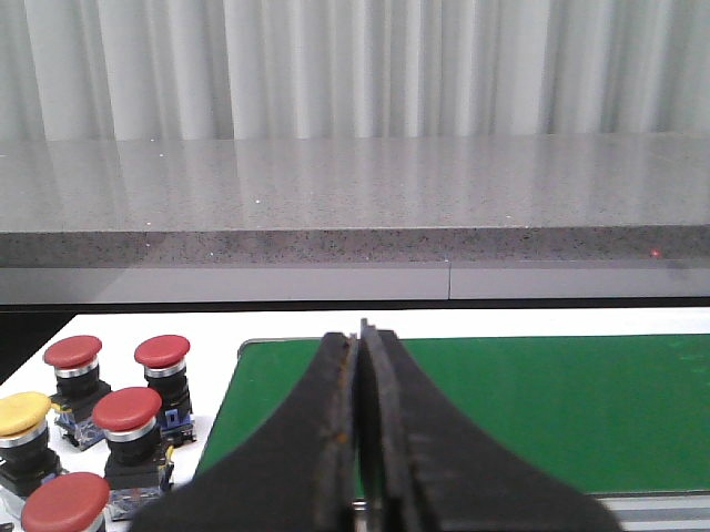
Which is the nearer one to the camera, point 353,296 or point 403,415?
point 403,415

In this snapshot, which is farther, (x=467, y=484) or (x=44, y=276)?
(x=44, y=276)

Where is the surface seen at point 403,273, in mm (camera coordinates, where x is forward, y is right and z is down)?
(589, 51, 35)

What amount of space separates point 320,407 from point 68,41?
43.73 inches

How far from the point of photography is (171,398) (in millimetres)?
392

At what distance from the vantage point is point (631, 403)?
0.328 meters

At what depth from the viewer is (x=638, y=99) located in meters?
1.098

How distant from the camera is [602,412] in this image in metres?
0.321

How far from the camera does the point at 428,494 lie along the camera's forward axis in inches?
2.38

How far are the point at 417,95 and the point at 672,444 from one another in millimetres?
871

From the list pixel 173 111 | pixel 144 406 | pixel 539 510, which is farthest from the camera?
pixel 173 111

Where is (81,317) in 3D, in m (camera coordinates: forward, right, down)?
(0.601, -0.301, 0.083)

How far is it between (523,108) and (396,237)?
663 millimetres

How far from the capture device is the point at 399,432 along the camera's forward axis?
0.077m

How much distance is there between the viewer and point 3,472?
1.091 ft

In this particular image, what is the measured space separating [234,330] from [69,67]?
726mm

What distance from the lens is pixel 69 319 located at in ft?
2.048

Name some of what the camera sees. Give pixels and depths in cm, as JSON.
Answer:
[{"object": "green belt", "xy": [533, 410], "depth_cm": 32.4}]
